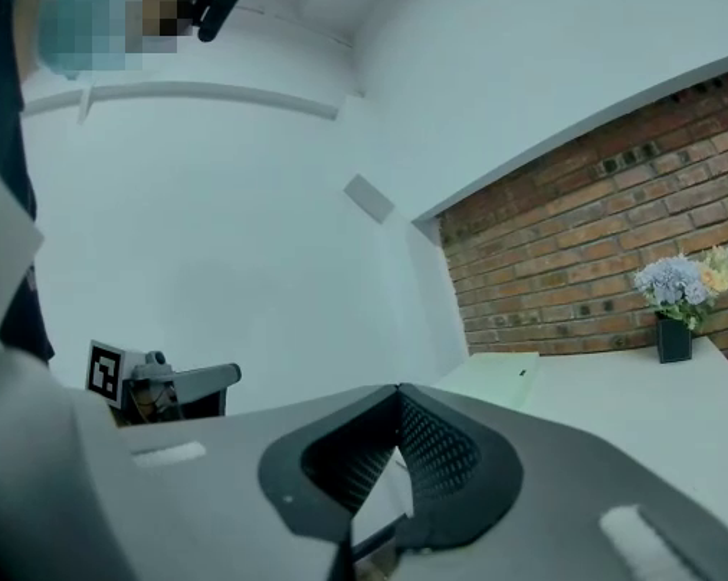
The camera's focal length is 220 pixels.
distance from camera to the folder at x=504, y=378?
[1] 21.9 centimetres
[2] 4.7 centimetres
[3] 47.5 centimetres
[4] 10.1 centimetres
[3]

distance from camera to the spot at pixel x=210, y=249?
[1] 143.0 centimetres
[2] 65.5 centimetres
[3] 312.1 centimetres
[2]

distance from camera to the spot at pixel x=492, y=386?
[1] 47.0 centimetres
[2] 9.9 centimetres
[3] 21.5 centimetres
[1]

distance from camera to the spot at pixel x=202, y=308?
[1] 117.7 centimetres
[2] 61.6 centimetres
[2]

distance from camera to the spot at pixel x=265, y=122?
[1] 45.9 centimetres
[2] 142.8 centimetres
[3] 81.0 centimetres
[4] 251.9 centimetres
[3]

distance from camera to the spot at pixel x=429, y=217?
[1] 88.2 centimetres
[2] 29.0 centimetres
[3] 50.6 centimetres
[1]

